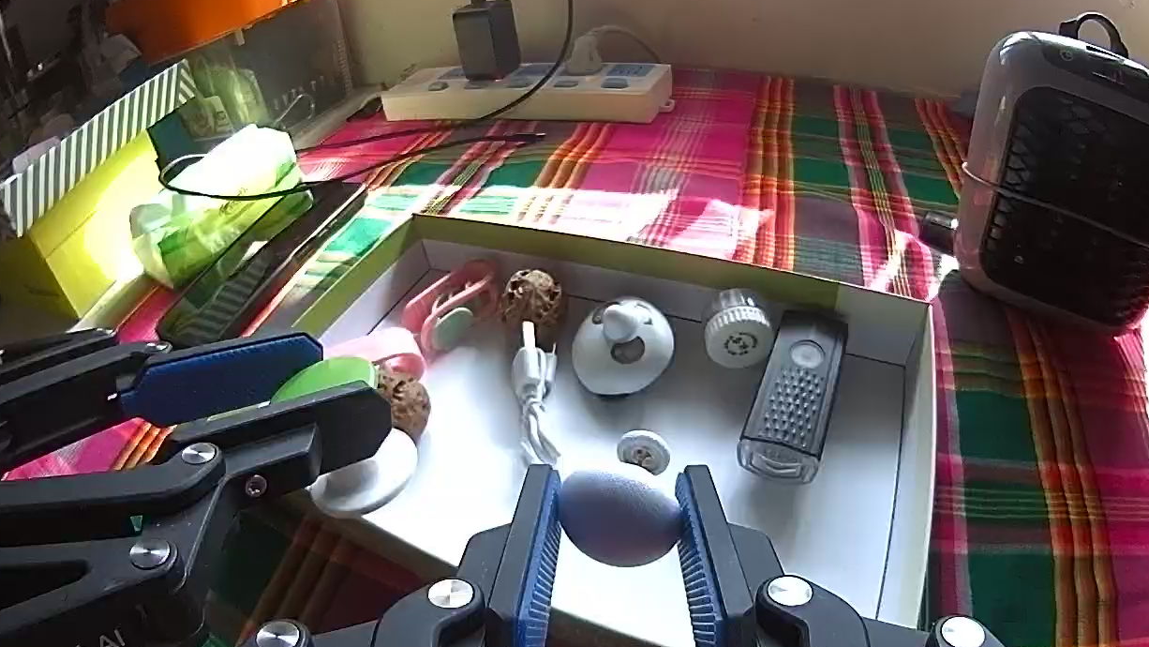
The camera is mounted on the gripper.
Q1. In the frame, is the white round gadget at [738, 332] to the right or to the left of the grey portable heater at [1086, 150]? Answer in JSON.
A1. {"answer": "left"}

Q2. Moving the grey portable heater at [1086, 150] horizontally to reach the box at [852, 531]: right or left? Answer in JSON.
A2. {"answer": "left"}

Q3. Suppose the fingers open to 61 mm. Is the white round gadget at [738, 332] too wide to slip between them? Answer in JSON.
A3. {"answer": false}

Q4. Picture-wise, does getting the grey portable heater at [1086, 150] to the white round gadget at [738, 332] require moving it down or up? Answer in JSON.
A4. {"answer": "down"}

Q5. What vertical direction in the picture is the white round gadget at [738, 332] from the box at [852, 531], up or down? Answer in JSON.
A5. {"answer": "up"}

